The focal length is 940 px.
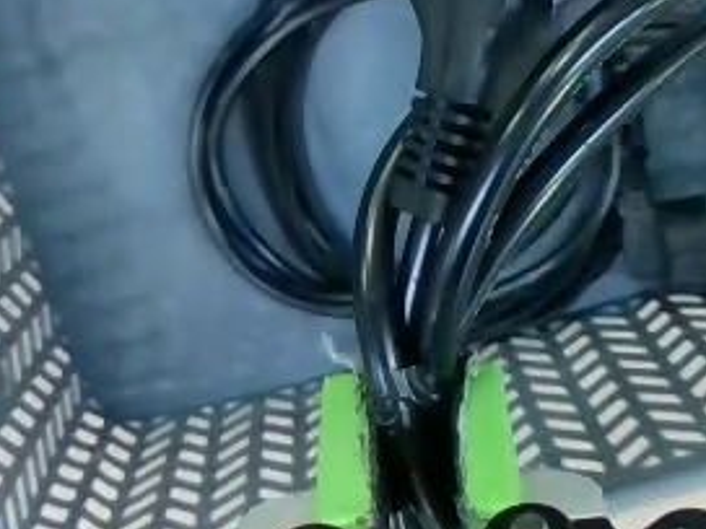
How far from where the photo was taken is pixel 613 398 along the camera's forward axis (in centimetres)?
32.8

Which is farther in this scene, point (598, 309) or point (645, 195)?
point (598, 309)

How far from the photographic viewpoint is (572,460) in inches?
11.99

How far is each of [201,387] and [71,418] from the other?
0.06 m

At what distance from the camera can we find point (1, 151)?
1.182 ft

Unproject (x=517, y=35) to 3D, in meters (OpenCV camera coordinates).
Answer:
(0.023, -0.032, 0.126)

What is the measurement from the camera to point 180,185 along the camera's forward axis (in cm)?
36.8

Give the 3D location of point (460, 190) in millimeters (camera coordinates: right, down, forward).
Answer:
(15, -11, 134)

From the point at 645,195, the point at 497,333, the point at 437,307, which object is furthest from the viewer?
the point at 497,333

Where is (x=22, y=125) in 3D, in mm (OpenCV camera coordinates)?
(-133, -53, 358)

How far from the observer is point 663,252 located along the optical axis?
0.34 m

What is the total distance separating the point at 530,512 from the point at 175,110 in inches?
10.92

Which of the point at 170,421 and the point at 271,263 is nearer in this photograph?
the point at 271,263

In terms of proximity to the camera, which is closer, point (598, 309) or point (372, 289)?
point (372, 289)

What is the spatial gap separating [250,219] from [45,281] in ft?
0.30

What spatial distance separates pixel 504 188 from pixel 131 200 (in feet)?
0.87

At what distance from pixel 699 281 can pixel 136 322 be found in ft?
0.75

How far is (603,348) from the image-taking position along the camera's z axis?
0.36m

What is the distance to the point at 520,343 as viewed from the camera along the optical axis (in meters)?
0.38

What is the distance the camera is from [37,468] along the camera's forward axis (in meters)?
0.33

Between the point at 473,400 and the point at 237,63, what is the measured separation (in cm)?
23.0

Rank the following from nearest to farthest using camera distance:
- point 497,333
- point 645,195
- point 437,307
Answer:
point 437,307
point 645,195
point 497,333

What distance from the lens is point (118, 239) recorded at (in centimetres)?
37.5
